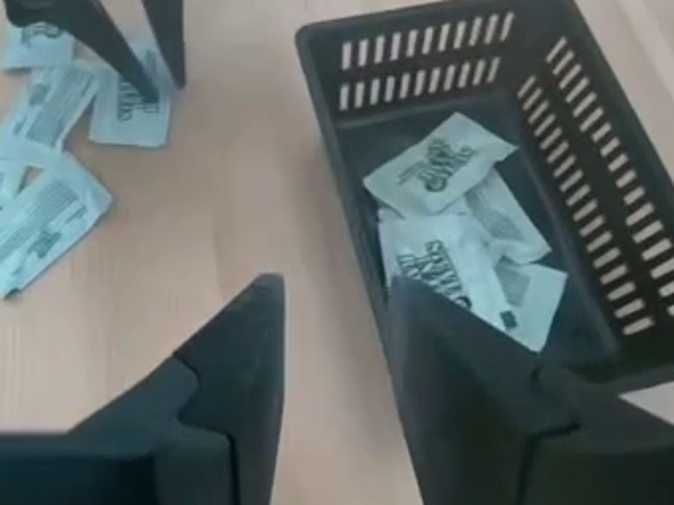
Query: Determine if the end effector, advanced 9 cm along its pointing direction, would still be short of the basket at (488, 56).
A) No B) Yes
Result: B
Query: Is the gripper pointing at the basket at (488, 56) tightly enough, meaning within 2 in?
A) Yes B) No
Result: B
